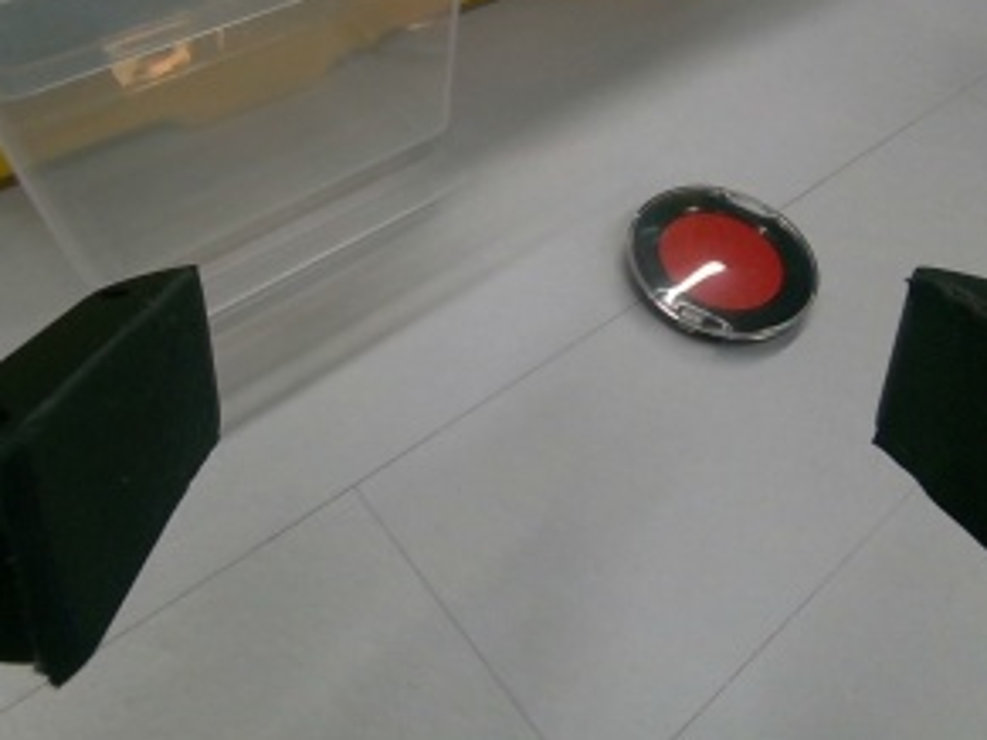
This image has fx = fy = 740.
<question>Wider than 2 inches? I mean the small round container. Return a boolean.</question>
<answer>true</answer>
